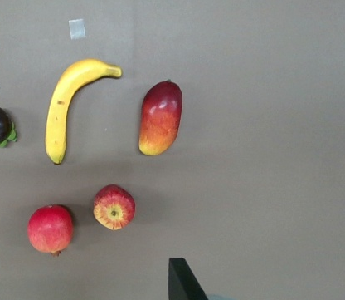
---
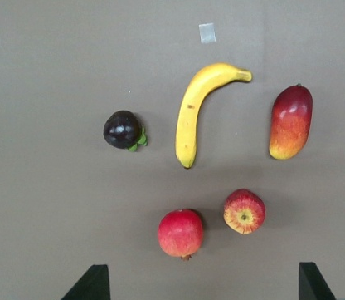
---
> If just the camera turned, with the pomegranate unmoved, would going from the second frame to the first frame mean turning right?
yes
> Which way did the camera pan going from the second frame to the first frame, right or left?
right
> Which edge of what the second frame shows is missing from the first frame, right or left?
left
